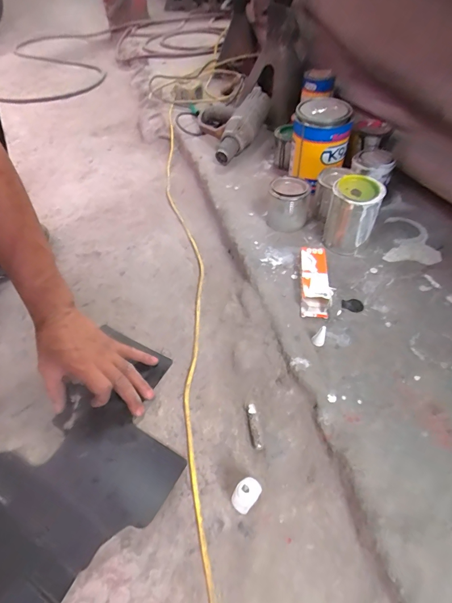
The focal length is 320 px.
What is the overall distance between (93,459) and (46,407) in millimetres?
114

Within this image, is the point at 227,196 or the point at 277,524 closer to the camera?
the point at 277,524

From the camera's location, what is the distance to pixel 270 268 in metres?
0.528

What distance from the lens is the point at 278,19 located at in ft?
2.334

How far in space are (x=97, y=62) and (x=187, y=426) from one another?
5.598 ft

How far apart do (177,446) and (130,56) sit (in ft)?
5.110

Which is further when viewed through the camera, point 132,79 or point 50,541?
point 132,79

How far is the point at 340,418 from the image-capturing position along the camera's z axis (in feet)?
1.220

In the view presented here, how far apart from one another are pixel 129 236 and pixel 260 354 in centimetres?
38.6

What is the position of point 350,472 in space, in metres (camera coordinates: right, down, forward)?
(0.130, 0.179, 0.339)

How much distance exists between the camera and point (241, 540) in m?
0.341

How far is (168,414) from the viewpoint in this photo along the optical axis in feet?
1.410

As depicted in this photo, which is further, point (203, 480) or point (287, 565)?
point (203, 480)

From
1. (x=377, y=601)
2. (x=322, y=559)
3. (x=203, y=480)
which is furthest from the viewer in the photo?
(x=203, y=480)

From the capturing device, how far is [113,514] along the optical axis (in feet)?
1.134

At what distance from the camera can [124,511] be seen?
13.61 inches

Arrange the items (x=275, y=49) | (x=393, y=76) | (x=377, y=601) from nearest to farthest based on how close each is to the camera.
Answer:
(x=377, y=601) → (x=393, y=76) → (x=275, y=49)

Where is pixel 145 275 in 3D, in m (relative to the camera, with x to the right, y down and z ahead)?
(-0.149, -0.048, 0.594)

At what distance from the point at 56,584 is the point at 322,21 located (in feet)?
3.346

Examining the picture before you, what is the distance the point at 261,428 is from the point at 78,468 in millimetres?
224

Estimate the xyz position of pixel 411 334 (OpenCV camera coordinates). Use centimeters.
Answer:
(25.0, 4.4, 43.5)

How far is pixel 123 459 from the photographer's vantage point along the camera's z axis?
1.255 feet

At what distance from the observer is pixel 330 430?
36.7cm
